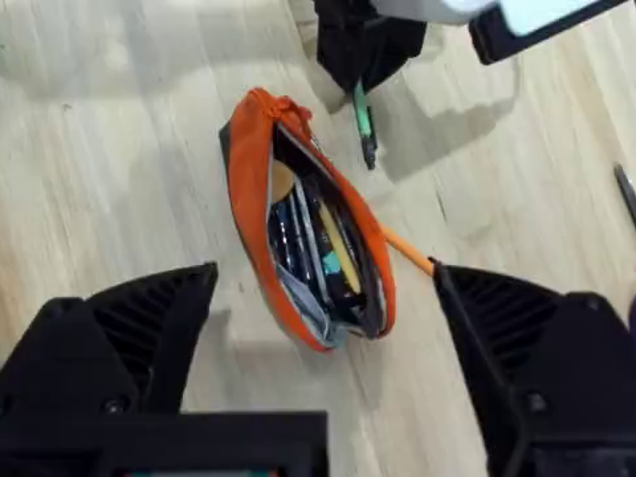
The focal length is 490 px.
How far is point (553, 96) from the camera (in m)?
0.526
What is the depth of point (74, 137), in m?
0.421
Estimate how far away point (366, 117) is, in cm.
45.1
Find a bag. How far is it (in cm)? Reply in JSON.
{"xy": [313, 240], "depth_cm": 41.5}
